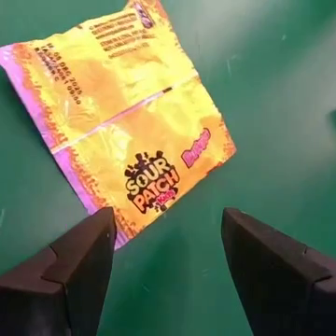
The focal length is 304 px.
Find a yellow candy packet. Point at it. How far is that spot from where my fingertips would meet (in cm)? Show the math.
Where the fingertips would meet: pixel (171, 223), depth ≈ 11.0 cm
Yellow candy packet: pixel (124, 122), depth ≈ 11.8 cm
Forward = object depth - fingertip depth = 11.8 - 11.0 = 0.8 cm
Right of the fingertips ≈ -1.8 cm
Down from the fingertips ≈ -3.8 cm
Straight-line distance = √(forward² + right² + down²) = √(0.8² + (-1.8)² + (-3.8)²) = 4.3 cm
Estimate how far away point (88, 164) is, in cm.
11.0
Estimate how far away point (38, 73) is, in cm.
10.7
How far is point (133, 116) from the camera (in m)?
0.120
